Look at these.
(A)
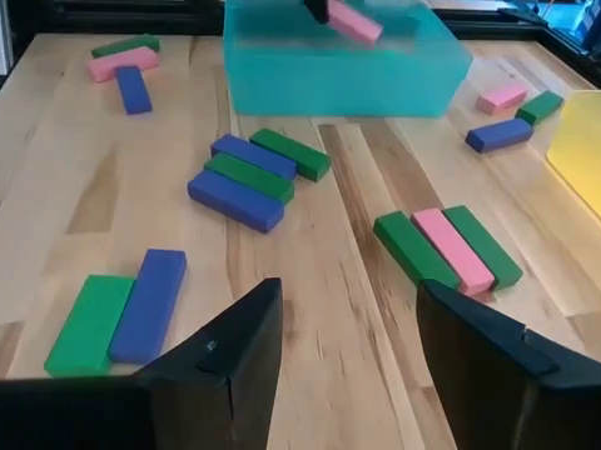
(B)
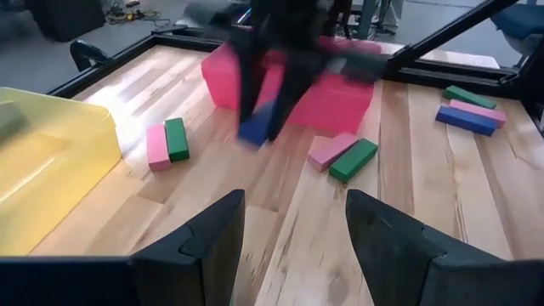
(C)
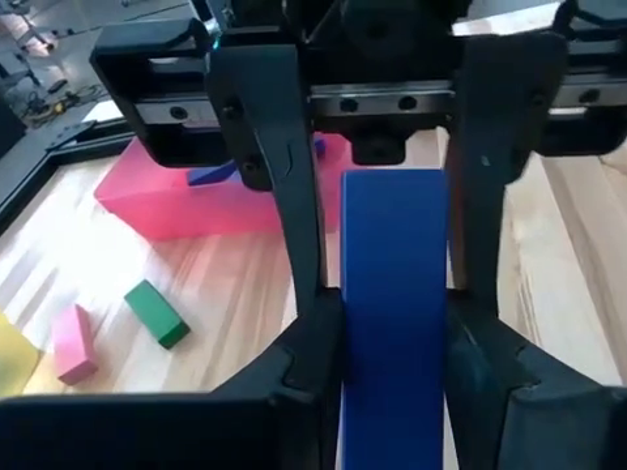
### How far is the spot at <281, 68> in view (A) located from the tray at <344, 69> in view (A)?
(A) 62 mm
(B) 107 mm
(A)

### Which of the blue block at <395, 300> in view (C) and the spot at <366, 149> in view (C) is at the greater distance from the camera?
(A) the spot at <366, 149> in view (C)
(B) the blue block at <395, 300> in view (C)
(A)

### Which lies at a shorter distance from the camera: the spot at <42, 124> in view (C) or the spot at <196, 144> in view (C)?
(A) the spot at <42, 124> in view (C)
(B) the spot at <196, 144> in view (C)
(B)

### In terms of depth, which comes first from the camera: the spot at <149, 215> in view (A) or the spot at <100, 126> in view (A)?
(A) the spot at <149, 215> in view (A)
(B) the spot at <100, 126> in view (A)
(A)

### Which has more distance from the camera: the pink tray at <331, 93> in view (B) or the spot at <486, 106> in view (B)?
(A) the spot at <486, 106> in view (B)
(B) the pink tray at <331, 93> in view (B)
(A)

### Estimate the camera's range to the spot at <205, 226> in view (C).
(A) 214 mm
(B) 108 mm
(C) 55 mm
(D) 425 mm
(D)

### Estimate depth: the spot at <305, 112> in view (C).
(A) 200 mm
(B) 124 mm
(B)

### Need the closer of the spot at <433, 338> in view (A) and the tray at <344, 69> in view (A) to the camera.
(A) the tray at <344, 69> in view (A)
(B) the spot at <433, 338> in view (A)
(B)

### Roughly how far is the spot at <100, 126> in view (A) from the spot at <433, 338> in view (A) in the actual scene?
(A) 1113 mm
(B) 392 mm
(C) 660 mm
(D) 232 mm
(B)

